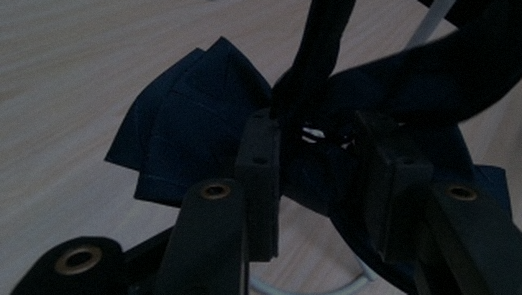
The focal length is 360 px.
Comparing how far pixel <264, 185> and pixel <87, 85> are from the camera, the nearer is pixel <264, 185>.
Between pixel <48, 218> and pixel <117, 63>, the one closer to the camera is pixel <48, 218>.
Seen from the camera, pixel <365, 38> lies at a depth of 393 millimetres.
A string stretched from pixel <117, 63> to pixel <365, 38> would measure 259 millimetres.
